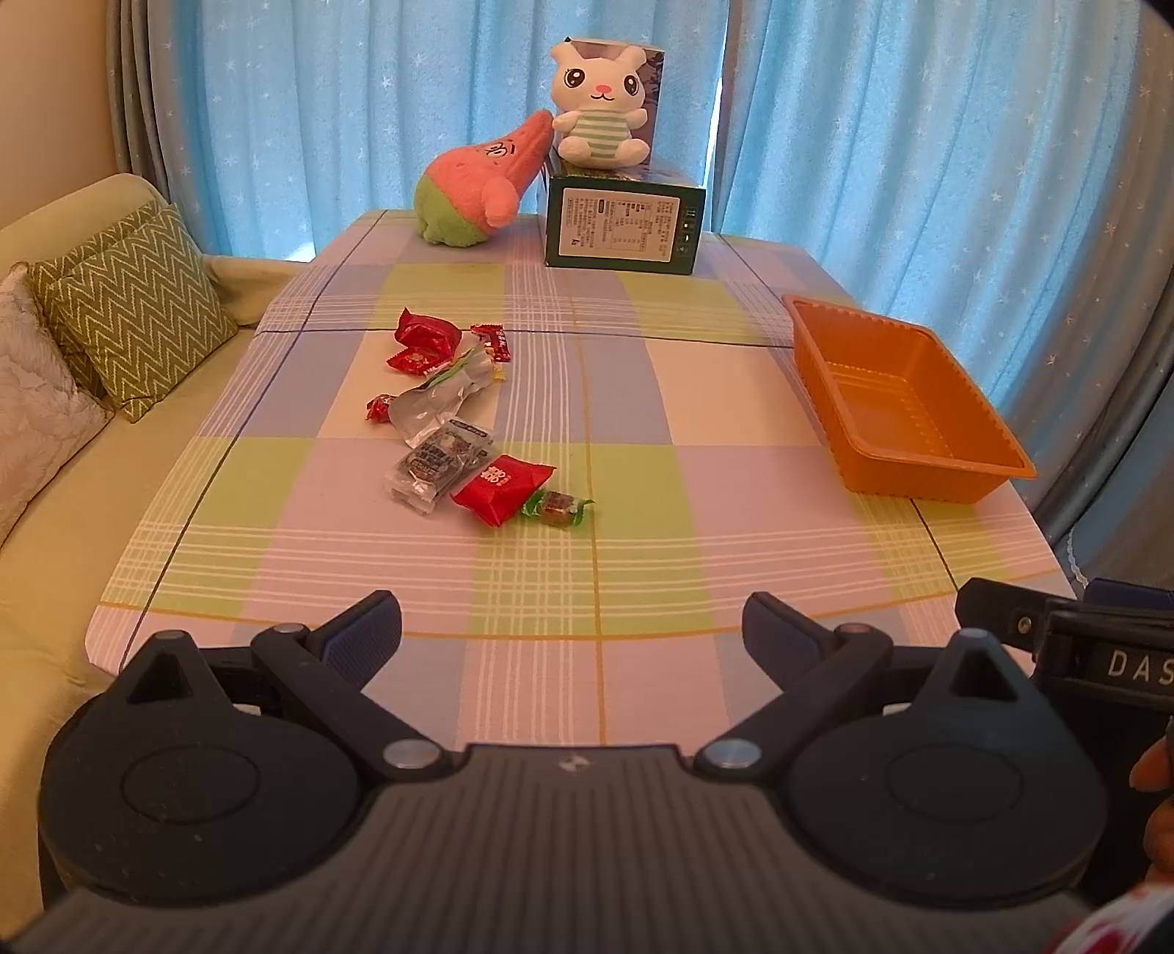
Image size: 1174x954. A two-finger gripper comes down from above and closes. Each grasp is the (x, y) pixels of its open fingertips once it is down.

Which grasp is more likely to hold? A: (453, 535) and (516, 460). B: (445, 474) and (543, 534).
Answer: A

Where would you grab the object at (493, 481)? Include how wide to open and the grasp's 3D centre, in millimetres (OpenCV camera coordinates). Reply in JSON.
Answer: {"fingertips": [[478, 541], [566, 486]], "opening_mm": 79, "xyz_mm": [-34, 33, 373]}

